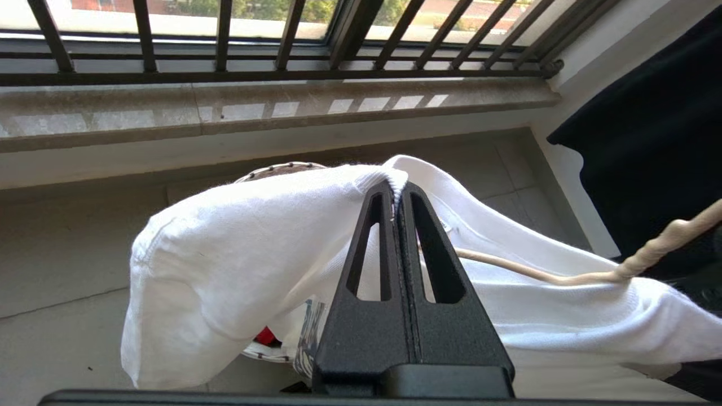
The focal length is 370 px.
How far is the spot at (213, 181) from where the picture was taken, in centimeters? 101.2
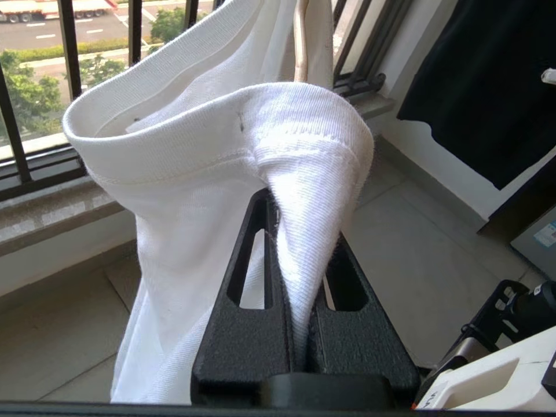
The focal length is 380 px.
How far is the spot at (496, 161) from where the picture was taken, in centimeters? 96.6
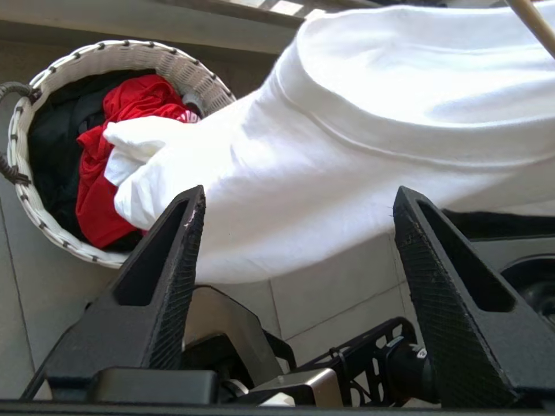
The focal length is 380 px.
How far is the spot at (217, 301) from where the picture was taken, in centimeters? 72.6
